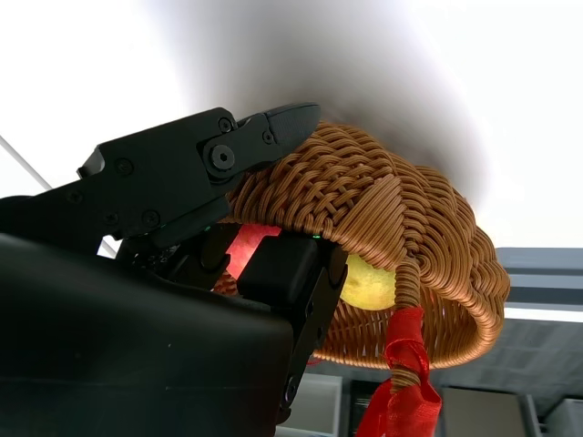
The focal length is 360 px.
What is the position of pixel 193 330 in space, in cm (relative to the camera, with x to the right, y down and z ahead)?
(-1.9, 2.1, 6.7)

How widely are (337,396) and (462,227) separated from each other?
3.38m

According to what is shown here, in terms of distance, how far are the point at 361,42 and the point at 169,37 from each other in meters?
0.10

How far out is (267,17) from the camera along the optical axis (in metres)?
0.18

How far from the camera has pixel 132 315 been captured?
0.198 ft

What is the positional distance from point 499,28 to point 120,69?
20.7 cm

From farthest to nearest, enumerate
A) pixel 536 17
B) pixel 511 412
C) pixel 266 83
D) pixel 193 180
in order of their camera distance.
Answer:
pixel 511 412, pixel 266 83, pixel 536 17, pixel 193 180

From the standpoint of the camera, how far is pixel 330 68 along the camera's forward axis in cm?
19.6

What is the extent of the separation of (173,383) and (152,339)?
1.0 centimetres

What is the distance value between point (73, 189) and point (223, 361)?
44 mm

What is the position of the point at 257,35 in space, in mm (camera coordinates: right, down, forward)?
(-19, -97, 187)

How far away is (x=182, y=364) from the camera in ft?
0.22

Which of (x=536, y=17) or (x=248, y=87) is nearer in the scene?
(x=536, y=17)

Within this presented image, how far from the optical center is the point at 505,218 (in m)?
0.27

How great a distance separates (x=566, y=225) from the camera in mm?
265

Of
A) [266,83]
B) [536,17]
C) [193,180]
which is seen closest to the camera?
[193,180]

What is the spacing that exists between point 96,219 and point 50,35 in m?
0.20

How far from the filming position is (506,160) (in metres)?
0.23

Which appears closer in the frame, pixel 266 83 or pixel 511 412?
pixel 266 83

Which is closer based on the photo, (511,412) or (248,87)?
(248,87)

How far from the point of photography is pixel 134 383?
6.1 cm

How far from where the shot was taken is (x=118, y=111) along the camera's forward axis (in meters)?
0.24

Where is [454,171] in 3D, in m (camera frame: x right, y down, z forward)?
(0.108, -0.033, 0.241)
